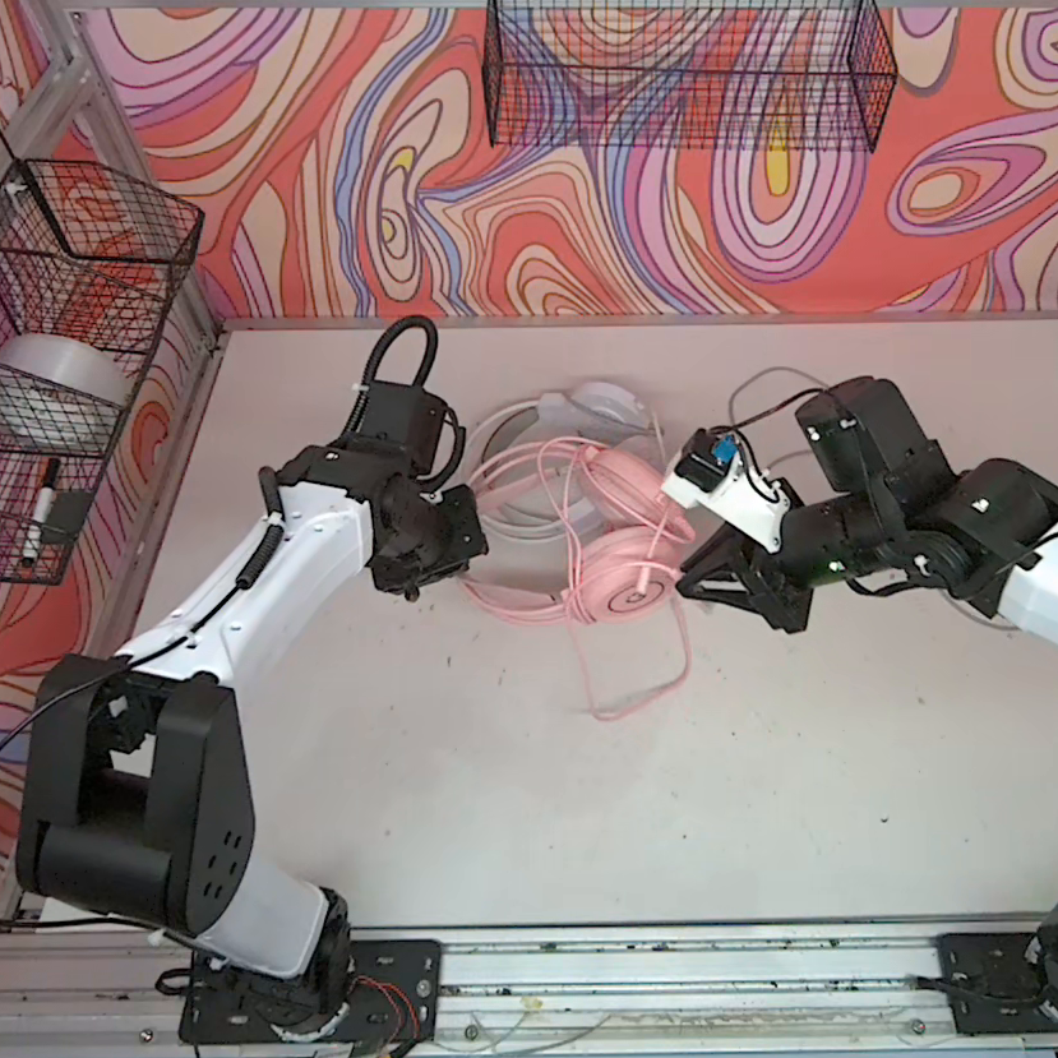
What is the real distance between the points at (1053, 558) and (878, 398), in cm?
13.7
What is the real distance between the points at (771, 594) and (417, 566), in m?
0.292
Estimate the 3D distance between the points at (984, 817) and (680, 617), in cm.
33.0
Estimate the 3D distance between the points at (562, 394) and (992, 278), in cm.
62.1
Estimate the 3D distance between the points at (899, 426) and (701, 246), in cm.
66.2
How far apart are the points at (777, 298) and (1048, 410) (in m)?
0.369
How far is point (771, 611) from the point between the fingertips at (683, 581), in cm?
9.0
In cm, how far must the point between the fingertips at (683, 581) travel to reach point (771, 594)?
11.1
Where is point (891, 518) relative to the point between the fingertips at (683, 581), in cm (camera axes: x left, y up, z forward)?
-11.5, 6.8, -16.2
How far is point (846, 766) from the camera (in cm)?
86.7
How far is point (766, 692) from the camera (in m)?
0.908
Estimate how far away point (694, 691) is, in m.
0.912
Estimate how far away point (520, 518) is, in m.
1.006
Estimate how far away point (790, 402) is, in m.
0.546
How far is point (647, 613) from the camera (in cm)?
83.1
